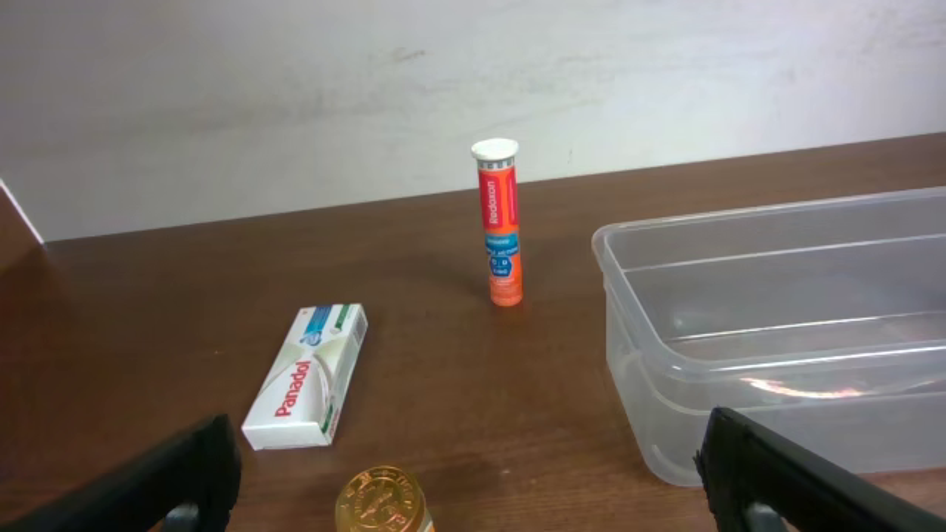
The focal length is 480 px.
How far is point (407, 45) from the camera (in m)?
0.532
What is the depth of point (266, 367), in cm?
37.3
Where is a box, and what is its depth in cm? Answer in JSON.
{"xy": [293, 414], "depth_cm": 29.5}
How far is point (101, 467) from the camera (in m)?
0.307
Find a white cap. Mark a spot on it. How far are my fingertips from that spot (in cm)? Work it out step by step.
Where the fingertips would meet: pixel (469, 437), depth ~ 9.5 cm
White cap: pixel (497, 148), depth ~ 34.1 cm
Ahead = object depth - fingertip depth = 34.1 - 9.5 = 24.6 cm
Right of the fingertips ~ 1.7 cm
Down from the fingertips ~ -11.8 cm
Straight-line distance = sqrt(ahead**2 + right**2 + down**2) = sqrt(24.6**2 + 1.7**2 + (-11.8)**2) = 27.3 cm
